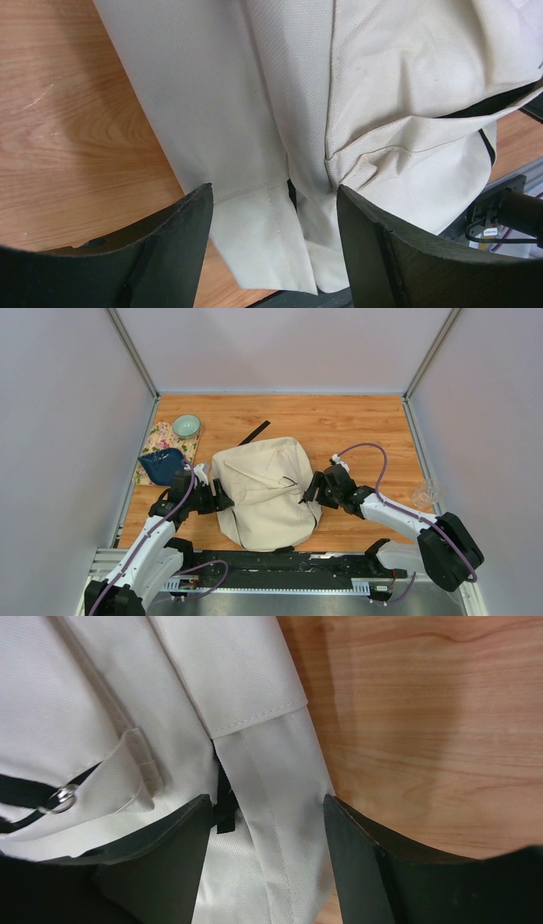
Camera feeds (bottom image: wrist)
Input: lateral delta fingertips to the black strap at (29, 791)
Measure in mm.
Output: left 99
